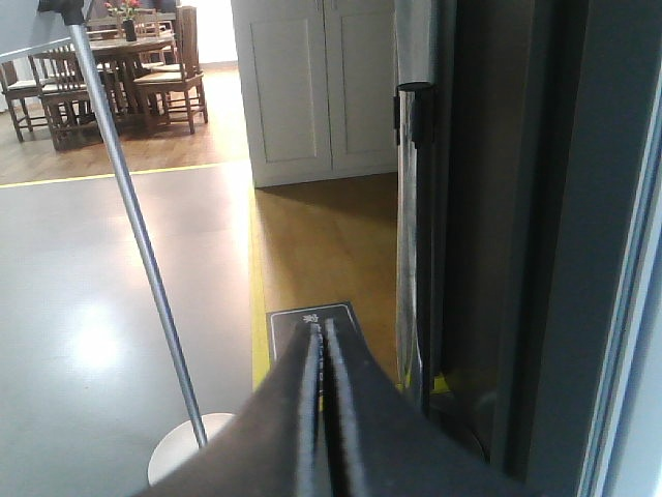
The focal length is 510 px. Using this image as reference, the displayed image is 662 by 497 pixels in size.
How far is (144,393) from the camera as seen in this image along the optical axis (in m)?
1.456

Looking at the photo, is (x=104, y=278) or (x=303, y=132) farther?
(x=303, y=132)

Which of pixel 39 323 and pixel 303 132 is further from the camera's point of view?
pixel 303 132

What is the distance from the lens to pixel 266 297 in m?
1.876

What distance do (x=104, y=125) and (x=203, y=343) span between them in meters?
0.971

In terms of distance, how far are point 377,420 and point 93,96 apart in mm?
837

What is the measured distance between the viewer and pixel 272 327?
1.695 m

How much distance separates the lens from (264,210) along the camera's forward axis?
2.640 meters

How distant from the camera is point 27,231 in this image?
8.691 ft

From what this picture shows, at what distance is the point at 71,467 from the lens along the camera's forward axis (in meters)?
1.238

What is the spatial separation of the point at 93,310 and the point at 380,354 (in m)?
1.070

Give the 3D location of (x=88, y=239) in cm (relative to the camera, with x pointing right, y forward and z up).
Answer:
(-110.7, 249.0, -6.9)

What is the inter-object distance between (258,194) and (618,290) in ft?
8.386

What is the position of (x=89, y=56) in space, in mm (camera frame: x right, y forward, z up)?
(-352, 797, 261)

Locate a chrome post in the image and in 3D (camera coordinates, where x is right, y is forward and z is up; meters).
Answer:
[415,206], at (0.186, 0.970, 0.036)

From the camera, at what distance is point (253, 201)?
2.762 meters

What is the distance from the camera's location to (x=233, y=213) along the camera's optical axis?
263.3 centimetres

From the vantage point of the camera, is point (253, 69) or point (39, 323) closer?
point (39, 323)
